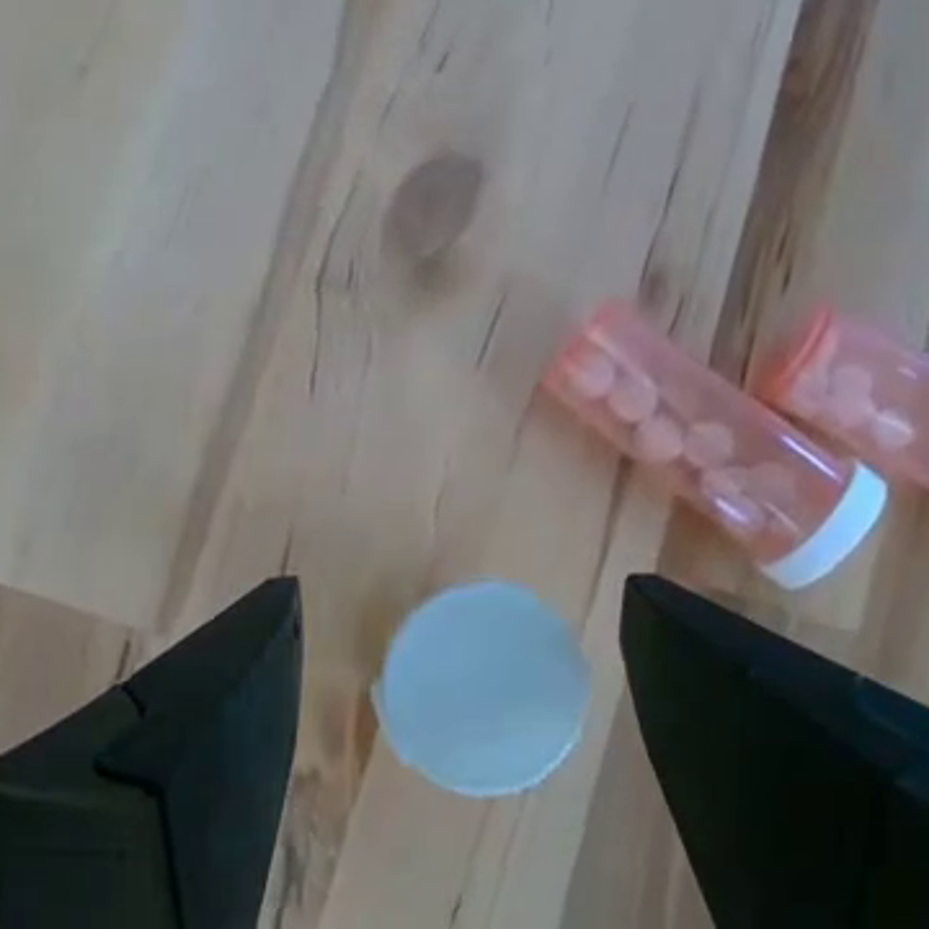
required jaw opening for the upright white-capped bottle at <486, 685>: 2.6 cm
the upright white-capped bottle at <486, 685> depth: 10.6 cm
